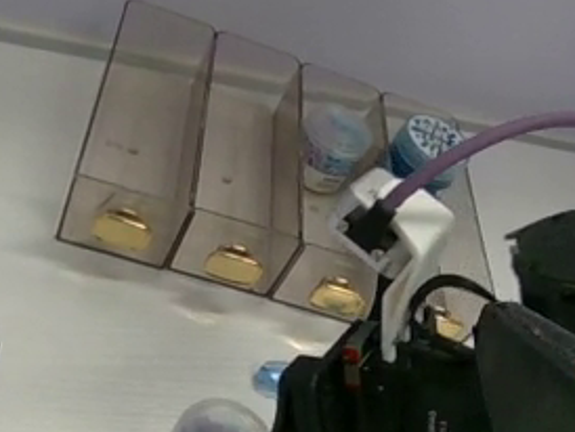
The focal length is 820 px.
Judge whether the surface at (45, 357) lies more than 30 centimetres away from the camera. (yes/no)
Yes
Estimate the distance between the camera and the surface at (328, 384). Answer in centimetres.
Approximately 33.5 centimetres
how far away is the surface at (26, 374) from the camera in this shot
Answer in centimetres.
Approximately 47.8 centimetres
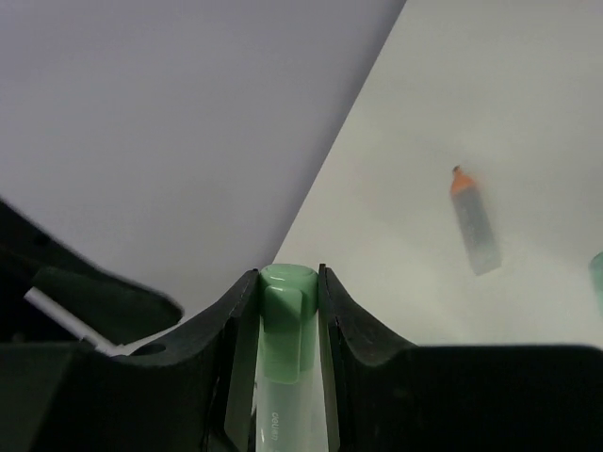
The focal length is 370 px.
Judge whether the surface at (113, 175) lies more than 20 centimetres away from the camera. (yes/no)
Yes
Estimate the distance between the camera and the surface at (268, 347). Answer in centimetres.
Approximately 14.4 centimetres
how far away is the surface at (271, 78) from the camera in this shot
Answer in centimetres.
Approximately 50.9 centimetres
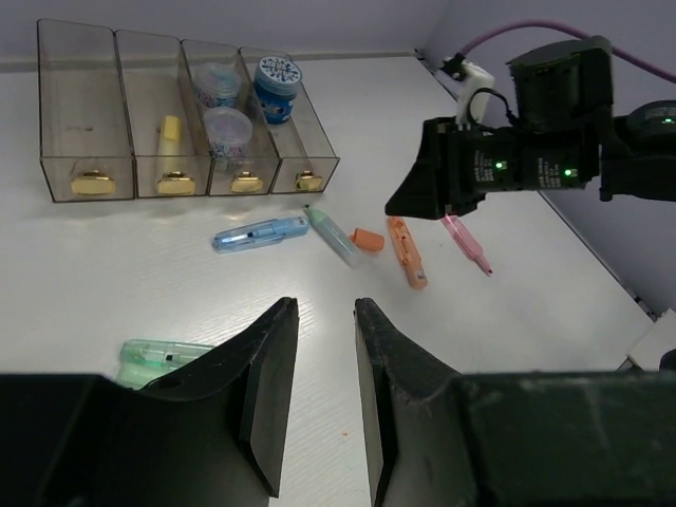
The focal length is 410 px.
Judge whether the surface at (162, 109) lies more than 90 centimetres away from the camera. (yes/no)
No
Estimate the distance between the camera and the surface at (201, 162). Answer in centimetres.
Approximately 44.5 centimetres
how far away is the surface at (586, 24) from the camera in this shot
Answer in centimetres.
Approximately 68.6 centimetres
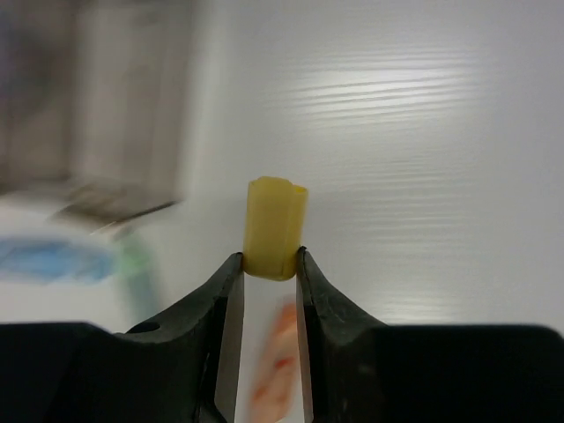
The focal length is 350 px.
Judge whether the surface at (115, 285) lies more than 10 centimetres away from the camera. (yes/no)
Yes
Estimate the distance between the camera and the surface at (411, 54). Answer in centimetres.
Approximately 19.4 centimetres
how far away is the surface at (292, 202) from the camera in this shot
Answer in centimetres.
Approximately 13.1 centimetres
